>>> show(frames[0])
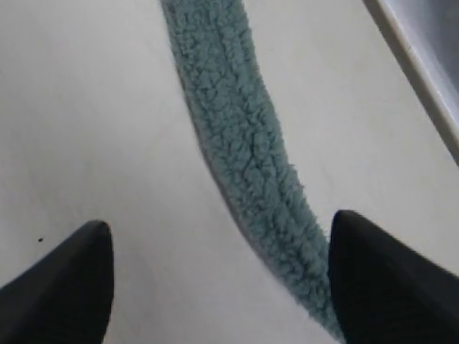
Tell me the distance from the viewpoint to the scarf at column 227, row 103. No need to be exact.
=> 200 mm
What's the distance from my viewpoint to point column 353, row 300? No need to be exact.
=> 108 mm
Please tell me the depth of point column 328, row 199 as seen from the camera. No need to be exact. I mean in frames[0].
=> 210 mm
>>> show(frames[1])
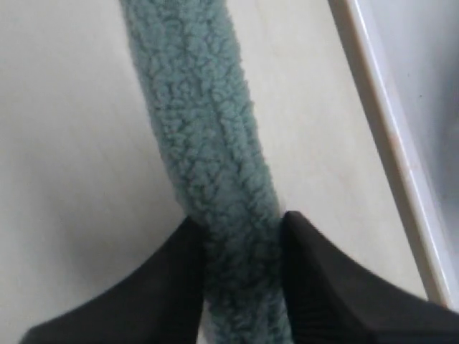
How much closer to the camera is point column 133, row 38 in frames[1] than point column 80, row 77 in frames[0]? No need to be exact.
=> 85 mm
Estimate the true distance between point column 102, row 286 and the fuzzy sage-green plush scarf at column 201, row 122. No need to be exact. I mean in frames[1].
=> 64 mm
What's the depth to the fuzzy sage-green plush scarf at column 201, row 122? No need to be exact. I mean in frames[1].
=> 108 mm
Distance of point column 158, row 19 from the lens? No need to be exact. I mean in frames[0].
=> 197 mm
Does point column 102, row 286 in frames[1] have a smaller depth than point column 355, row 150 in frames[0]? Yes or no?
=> yes
